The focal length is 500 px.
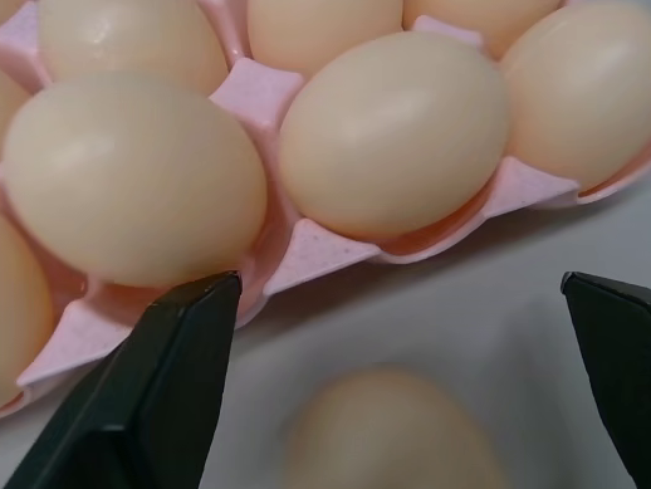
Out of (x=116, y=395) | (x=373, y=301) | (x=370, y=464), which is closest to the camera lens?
(x=116, y=395)

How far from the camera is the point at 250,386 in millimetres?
111

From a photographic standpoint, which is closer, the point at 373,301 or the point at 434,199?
the point at 434,199

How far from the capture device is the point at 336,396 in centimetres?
10.0

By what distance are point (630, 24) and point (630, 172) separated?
31 mm

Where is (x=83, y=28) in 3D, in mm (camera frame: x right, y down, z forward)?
(-50, -45, 107)

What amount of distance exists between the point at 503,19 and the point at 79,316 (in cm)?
11.5

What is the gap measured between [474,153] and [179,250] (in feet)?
0.184

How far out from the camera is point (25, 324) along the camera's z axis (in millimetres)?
93

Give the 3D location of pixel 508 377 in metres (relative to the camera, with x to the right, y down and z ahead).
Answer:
(0.040, 0.029, 0.104)

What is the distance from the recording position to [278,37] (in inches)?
4.52

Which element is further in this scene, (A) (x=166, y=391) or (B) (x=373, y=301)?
(B) (x=373, y=301)

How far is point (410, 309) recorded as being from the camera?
0.118 metres

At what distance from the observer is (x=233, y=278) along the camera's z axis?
0.099m

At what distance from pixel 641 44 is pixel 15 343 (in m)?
0.136

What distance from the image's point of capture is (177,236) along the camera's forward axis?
3.39 inches

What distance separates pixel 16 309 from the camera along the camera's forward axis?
9.1cm

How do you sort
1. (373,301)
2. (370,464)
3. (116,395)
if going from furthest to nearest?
(373,301), (370,464), (116,395)

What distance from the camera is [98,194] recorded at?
0.271 ft

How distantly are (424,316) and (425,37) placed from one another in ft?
0.201

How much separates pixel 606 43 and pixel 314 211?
0.229ft

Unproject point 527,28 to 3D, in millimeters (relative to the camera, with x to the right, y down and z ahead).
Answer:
(50, -54, 120)

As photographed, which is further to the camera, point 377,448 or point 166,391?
point 377,448
